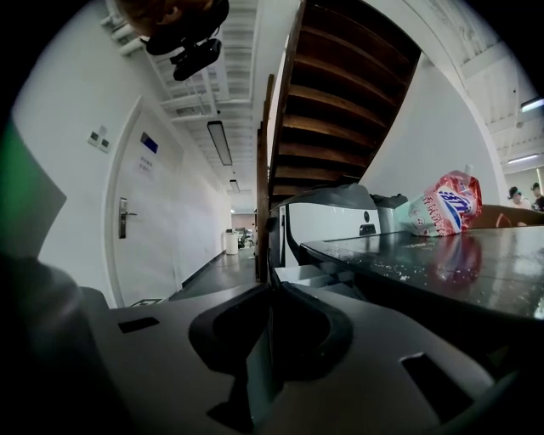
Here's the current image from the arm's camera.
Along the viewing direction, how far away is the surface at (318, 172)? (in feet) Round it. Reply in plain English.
About 5 feet.

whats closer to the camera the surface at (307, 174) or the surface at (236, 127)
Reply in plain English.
The surface at (307, 174) is closer to the camera.

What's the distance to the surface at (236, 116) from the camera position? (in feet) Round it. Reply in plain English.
It's about 6 feet away.

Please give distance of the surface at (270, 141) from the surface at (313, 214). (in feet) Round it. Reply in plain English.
The distance is about 5 feet.

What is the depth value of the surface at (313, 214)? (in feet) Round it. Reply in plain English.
I'd estimate 2 feet.

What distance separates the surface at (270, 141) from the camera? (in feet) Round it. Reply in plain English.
Roughly 6 feet from the viewpoint.

